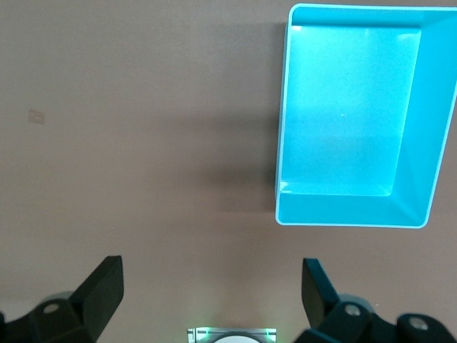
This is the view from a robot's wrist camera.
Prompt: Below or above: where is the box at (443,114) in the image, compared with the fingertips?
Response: In the image, the box at (443,114) is above the fingertips.

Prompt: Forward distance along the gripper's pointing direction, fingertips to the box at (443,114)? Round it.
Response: The box: 29 cm.

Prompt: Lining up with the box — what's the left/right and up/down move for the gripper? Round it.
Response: I'd say 32 cm to the right and 8 cm up.

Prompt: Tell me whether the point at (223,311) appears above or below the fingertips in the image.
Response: The point at (223,311) appears below the fingertips in the image.

